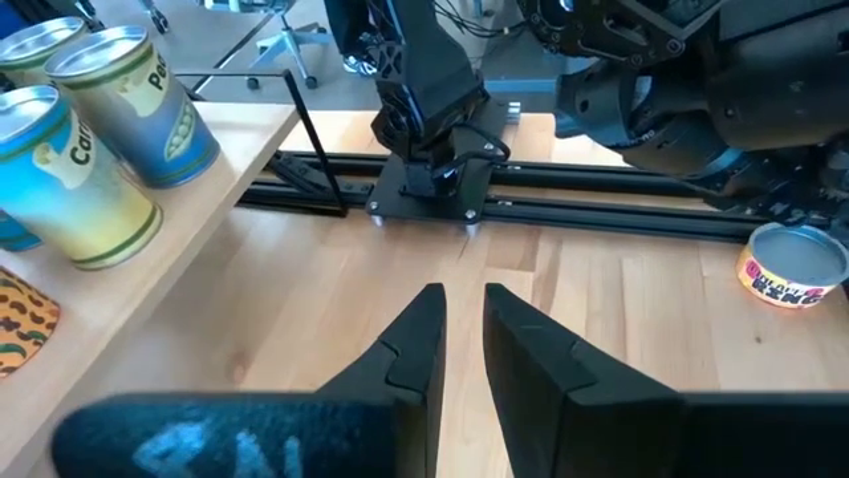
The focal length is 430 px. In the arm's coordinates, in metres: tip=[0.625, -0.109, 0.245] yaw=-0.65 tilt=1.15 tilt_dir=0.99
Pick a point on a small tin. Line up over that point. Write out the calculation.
Small tin: at (21, 244)
Going straight down, the gripper lands: below the image
Error right in the image ~ -0.331 m
Error up in the image ~ 0.154 m
Image right, in the arm's axes = (cos(yaw), sin(yaw)) = (cos(-0.65), sin(-0.65)) = (0.796, -0.605)
Image up, in the arm's axes = (-sin(yaw), cos(yaw)) = (0.605, 0.796)
Move = error right * image right + error up * image up = -0.331 * (0.796, -0.605) + 0.154 * (0.605, 0.796) = (-0.170, 0.323) m
Target = tip + move = (0.625, -0.109) + (-0.170, 0.323) = (0.455, 0.214) m
Distance to move = sqrt((-0.170)**2 + 0.323**2) = 0.365 m
Lined up before moving (within 0.02 m)? 0.365 >= 0.02, so no
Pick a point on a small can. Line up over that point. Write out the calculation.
Small can: at (793, 259)
Going straight down, the gripper lands: below the image
Error right in the image ~ 0.247 m
Error up in the image ~ 0.155 m
Image right, in the arm's axes = (cos(yaw), sin(yaw)) = (cos(-0.65), sin(-0.65)) = (0.796, -0.605)
Image up, in the arm's axes = (-sin(yaw), cos(yaw)) = (0.605, 0.796)
Move = error right * image right + error up * image up = 0.247 * (0.796, -0.605) + 0.155 * (0.605, 0.796) = (0.290, -0.026) m
Target = tip + move = (0.625, -0.109) + (0.290, -0.026) = (0.915, -0.135) m
Distance to move = sqrt(0.290**2 + (-0.026)**2) = 0.291 m
Lined up before moving (within 0.02 m)? 0.291 >= 0.02, so no
